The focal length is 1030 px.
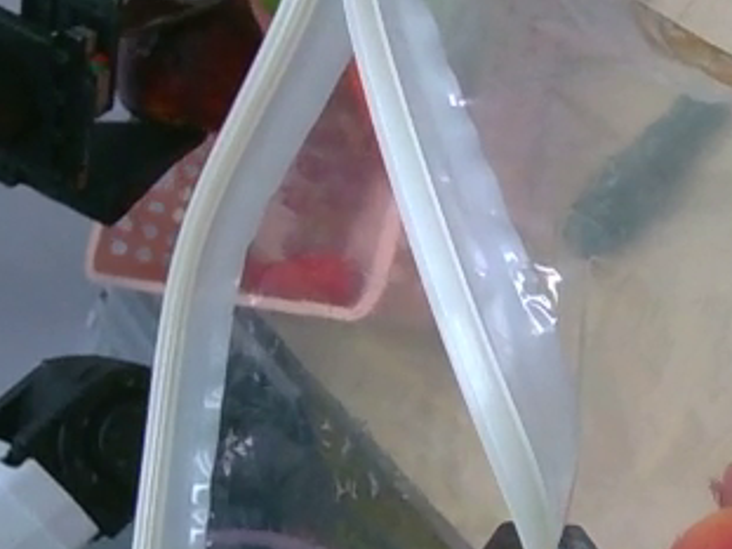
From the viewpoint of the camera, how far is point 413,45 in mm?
136

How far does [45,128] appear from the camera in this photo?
1.598 ft

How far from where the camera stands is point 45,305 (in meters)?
0.79

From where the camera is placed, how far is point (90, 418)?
0.47 metres

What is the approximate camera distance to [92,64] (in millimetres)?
479

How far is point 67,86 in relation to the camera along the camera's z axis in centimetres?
47.7

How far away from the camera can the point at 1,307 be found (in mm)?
777

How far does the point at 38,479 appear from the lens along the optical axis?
0.46 m

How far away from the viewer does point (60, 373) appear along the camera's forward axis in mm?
501
